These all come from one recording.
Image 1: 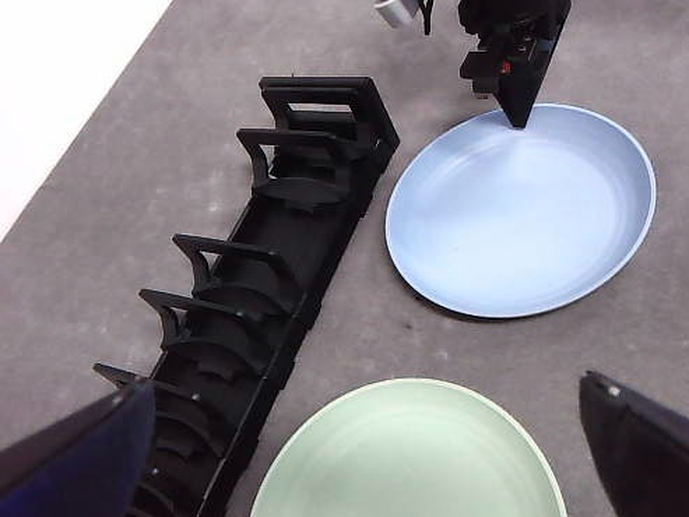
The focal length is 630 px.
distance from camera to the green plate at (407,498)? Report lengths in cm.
The depth is 40.3 cm.

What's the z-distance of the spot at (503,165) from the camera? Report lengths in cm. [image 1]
52.3 cm, roughly.

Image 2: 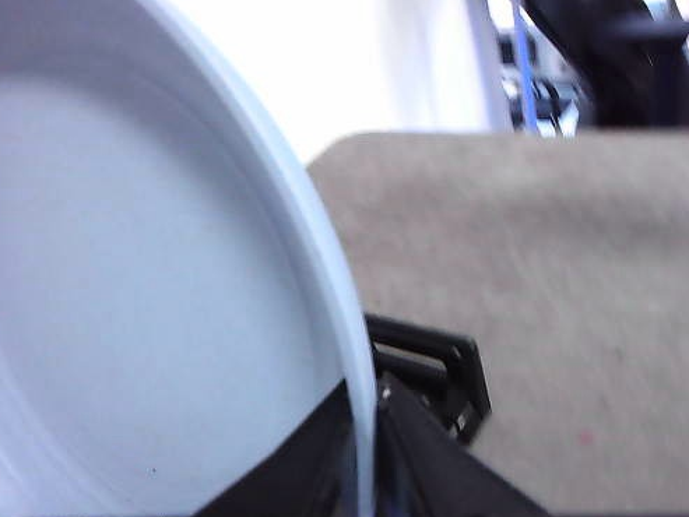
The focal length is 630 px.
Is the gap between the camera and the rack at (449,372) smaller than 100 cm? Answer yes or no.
yes

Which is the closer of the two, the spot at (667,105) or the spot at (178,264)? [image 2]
Closer: the spot at (178,264)

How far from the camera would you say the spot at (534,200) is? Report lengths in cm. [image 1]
49.2 cm.

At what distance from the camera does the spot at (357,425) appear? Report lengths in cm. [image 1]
Approximately 43.4 cm.

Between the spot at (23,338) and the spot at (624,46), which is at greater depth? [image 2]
The more distant is the spot at (624,46).

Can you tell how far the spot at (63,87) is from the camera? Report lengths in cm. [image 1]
Roughly 79.1 cm from the viewpoint.

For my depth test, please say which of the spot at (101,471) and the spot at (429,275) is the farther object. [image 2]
The spot at (429,275) is the more distant one.

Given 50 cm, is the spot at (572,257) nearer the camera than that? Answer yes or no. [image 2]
no

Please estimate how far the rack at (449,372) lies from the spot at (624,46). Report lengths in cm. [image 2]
About 111.2 cm.

